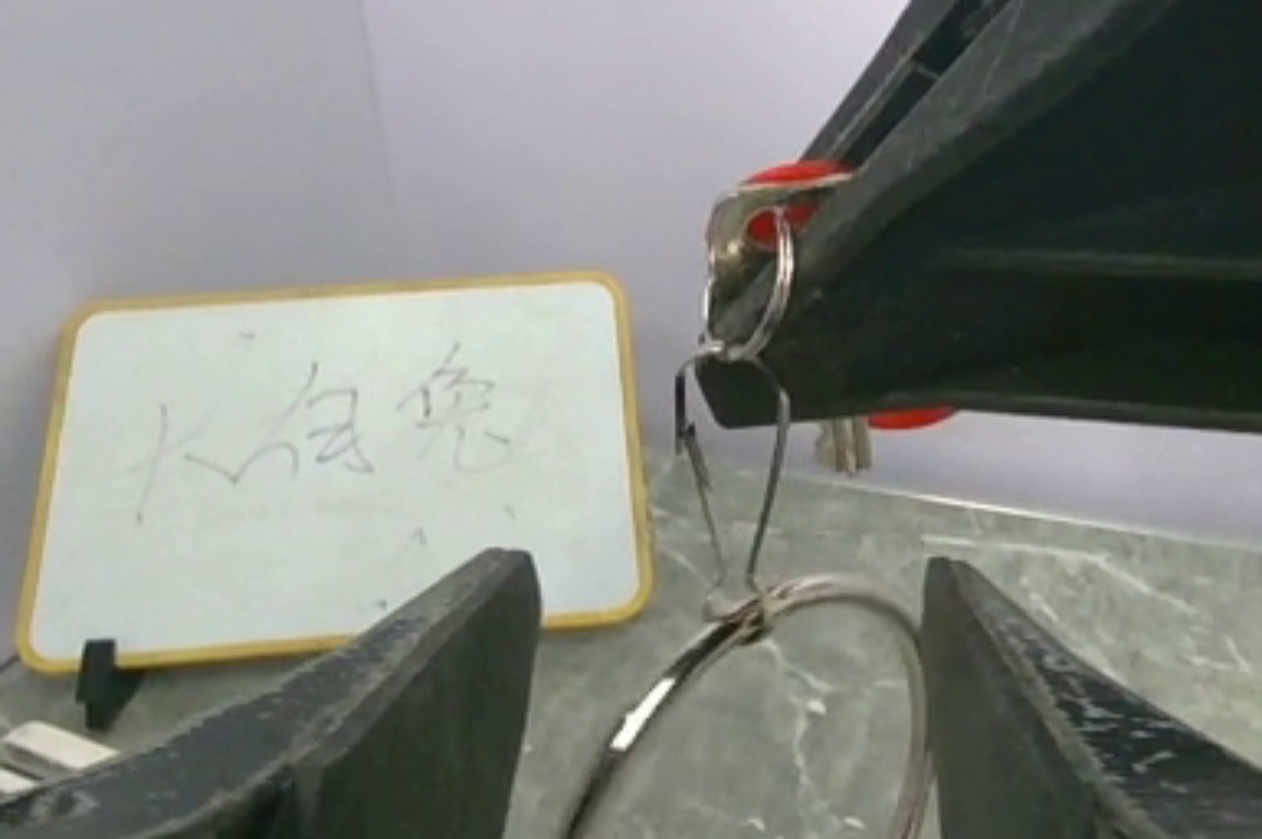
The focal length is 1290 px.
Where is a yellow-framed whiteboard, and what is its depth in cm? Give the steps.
Position in the image: (273, 463)
Opposite edges: (40, 488), (639, 451)
Apparent size = sqrt((639 - 40)^2 + (488 - 451)^2) = 600 px
True size ≈ 29.9 cm
Depth = focal length * true size / apparent size = 1290 * 29.9 / 600 = 64.3 cm
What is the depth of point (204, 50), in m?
0.720
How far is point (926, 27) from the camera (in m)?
0.134
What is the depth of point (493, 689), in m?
0.127
